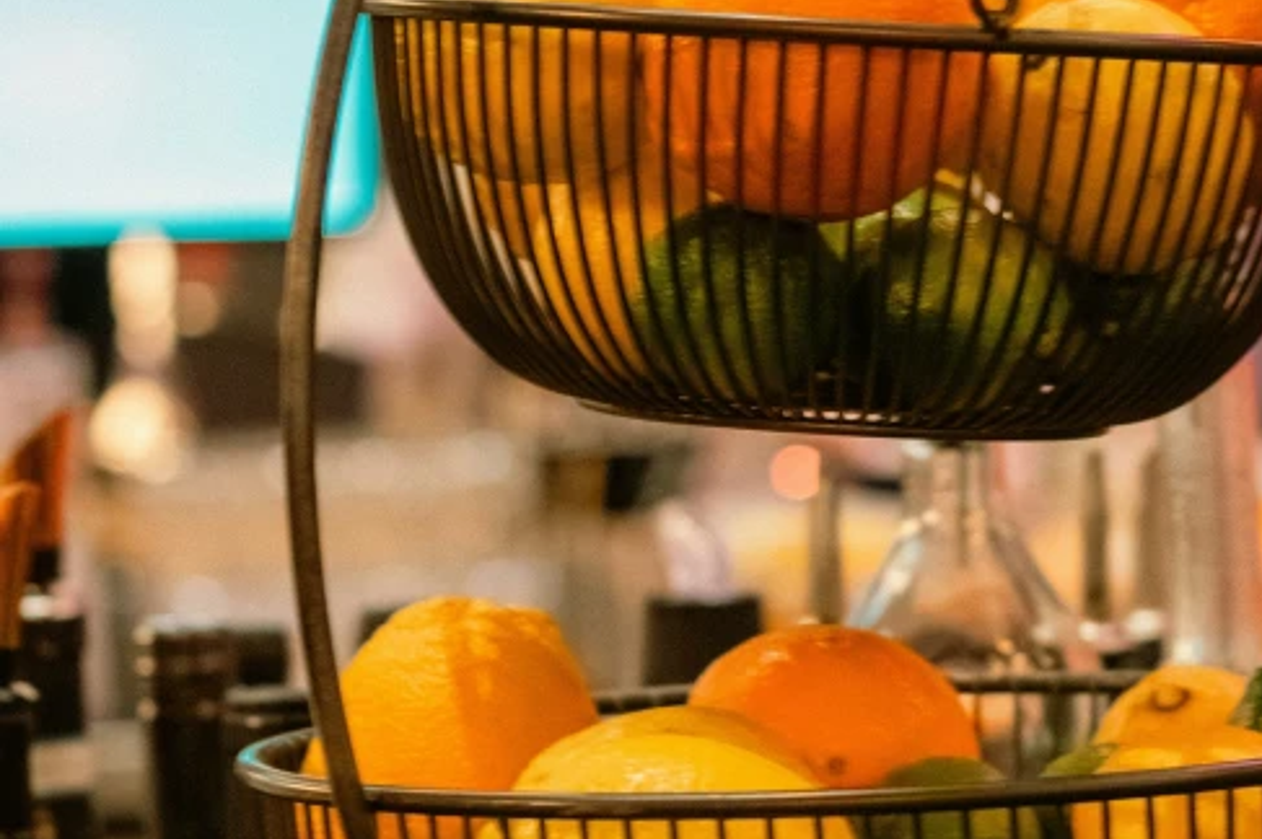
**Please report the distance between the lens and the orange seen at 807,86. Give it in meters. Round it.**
around 0.95 meters

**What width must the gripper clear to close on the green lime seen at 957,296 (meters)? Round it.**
around 0.06 meters

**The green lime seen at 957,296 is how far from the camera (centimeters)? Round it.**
around 97 centimeters

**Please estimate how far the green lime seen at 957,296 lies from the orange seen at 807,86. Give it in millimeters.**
around 62 millimeters

